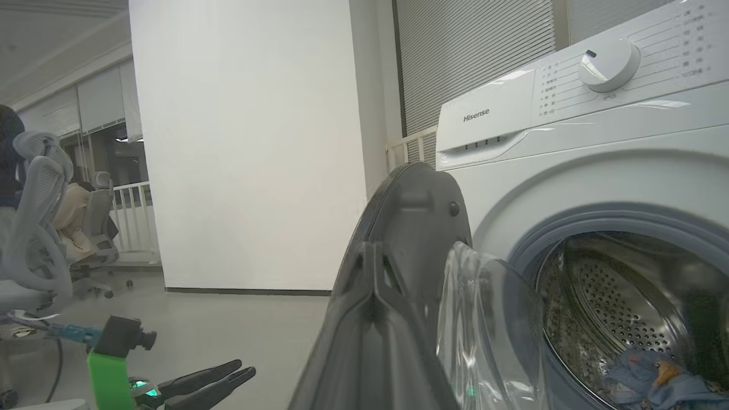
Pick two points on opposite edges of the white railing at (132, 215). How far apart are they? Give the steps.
Real size ≈ 71.5 cm
Edge pixels: (128, 184), (138, 261)
Apparent size = √((138 − 128)² + (261 − 184)²) = 78 px
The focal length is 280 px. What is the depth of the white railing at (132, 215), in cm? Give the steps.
Depth = focal length × real size / apparent size = 280 × 71.5 / 78 = 256.7 cm
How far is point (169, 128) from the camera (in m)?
1.783
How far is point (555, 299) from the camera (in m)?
0.483
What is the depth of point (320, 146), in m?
1.515
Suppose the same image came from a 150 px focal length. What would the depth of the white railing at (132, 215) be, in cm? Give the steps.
Depth = focal length × real size / apparent size = 150 × 71.5 / 78 = 137.5 cm
